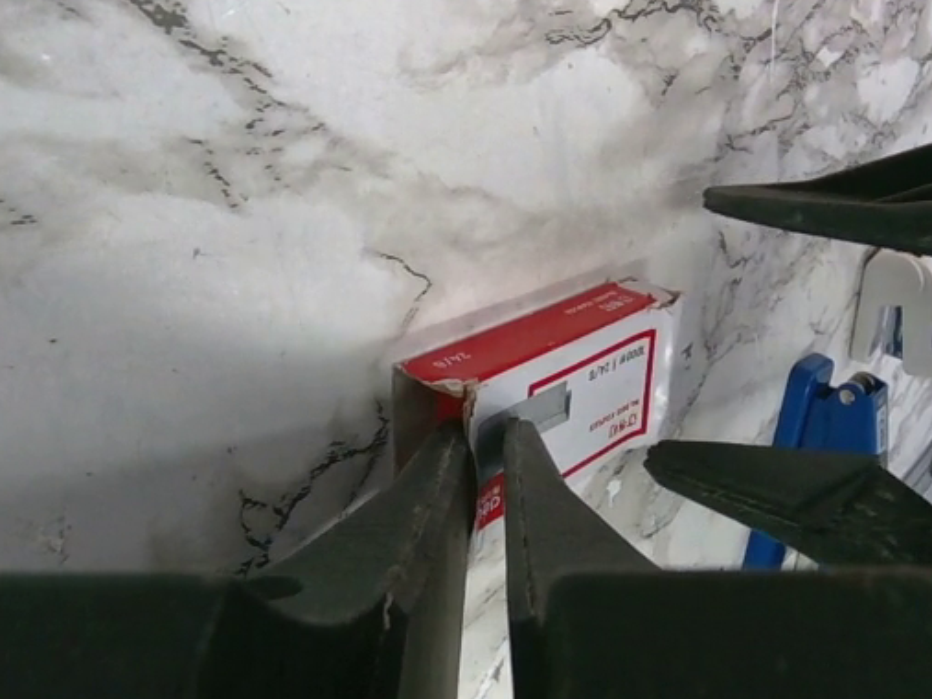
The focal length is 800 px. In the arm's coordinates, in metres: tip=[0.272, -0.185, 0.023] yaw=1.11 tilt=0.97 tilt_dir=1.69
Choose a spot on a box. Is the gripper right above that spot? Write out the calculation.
Box: at (565, 366)
Spot straight below the gripper: (442, 416)
Offset right in the image ≈ 0.020 m
Offset up in the image ≈ 0.008 m
Image right, in the arm's axes = (cos(yaw), sin(yaw)) = (cos(1.11), sin(1.11)) = (0.445, 0.896)
Image up, in the arm's axes = (-sin(yaw), cos(yaw)) = (-0.896, 0.445)
Move = offset right × image right + offset up × image up = 0.020 × (0.445, 0.896) + 0.008 × (-0.896, 0.445) = (0.002, 0.021) m
Target = tip + move = (0.272, -0.185) + (0.002, 0.021) = (0.274, -0.164) m
Distance to move = √(0.002² + 0.021²) = 0.021 m
Lined up (within 0.02 m)? 0.021 ≥ 0.02, so no
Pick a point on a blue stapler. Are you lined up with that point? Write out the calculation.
Blue stapler: at (829, 416)
Spot straight below the gripper: (442, 416)
Offset right in the image ≈ 0.206 m
Offset up in the image ≈ -0.083 m
Image right, in the arm's axes = (cos(yaw), sin(yaw)) = (cos(1.11), sin(1.11)) = (0.445, 0.896)
Image up, in the arm's axes = (-sin(yaw), cos(yaw)) = (-0.896, 0.445)
Move = offset right × image right + offset up × image up = 0.206 × (0.445, 0.896) + (-0.083) × (-0.896, 0.445) = (0.166, 0.148) m
Target = tip + move = (0.272, -0.185) + (0.166, 0.148) = (0.438, -0.037) m
Distance to move = √(0.166² + 0.148²) = 0.222 m
Lined up (within 0.02 m)? 0.222 ≥ 0.02, so no
